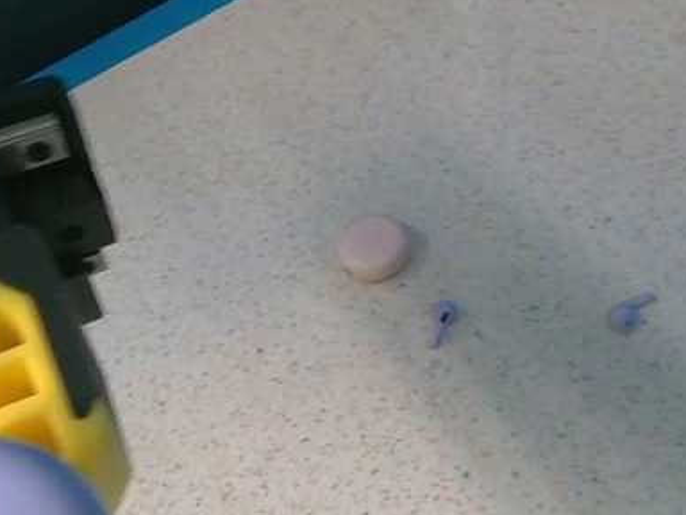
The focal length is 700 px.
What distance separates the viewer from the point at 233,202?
0.554 metres

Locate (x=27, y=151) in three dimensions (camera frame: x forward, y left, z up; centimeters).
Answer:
(14.9, 6.9, 2.3)

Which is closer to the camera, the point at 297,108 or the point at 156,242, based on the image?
the point at 156,242

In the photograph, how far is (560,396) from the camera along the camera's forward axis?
1.367 ft

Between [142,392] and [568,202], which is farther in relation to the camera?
[568,202]

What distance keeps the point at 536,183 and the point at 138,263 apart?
0.300 meters

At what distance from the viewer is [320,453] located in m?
0.417

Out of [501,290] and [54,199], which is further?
[501,290]

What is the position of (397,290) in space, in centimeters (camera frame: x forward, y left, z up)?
(47.9, -3.6, -2.3)

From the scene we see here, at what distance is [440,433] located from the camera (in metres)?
0.414

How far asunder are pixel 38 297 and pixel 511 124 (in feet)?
1.559

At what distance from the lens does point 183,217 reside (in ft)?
1.818

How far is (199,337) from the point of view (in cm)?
48.2

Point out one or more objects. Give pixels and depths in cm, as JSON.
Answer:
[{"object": "pink case", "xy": [376, 247], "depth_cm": 48.0}, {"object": "table", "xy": [590, 86], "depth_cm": 56.2}]

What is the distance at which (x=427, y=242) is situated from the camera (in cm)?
49.9

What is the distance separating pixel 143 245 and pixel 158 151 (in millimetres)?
105

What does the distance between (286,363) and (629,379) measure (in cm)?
20.6

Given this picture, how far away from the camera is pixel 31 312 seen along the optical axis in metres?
0.126
